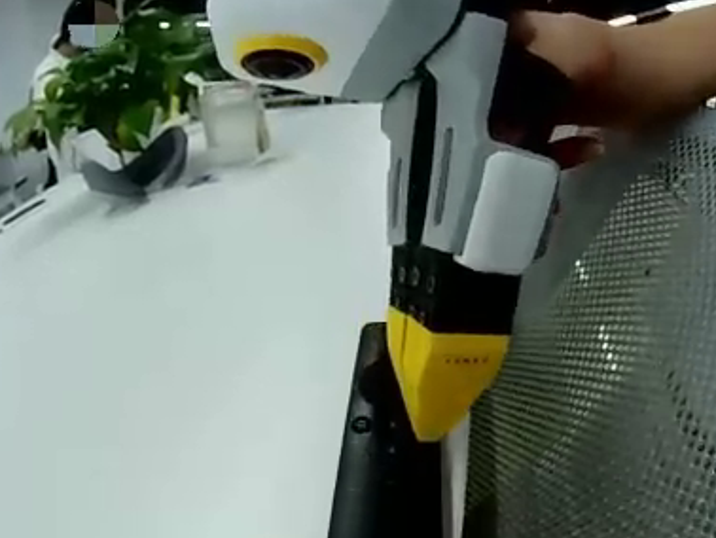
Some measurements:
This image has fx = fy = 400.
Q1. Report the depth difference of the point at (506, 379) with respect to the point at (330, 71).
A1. 0.049 m

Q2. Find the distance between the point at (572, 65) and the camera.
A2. 0.098 m

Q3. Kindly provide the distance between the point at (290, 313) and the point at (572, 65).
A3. 0.202 m

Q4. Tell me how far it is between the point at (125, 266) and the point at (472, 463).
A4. 0.335 m

